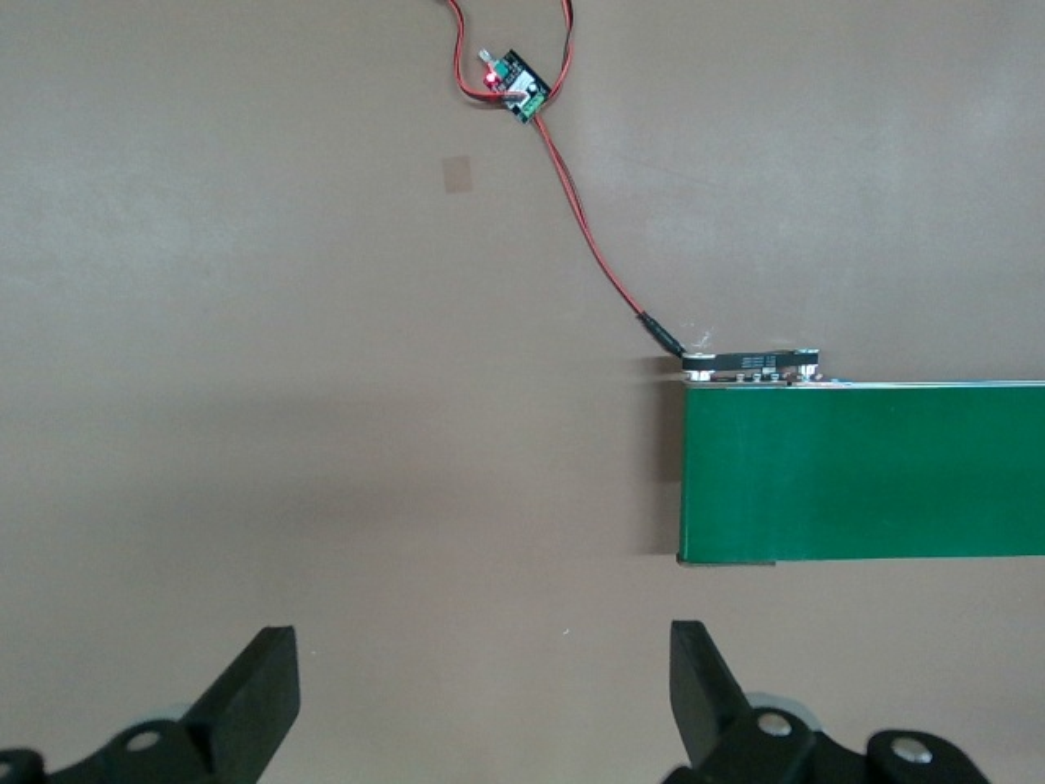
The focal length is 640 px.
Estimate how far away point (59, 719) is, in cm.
62.6
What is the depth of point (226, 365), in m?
0.567
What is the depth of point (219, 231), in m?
0.546
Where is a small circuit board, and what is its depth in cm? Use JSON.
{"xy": [510, 77], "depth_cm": 51.9}
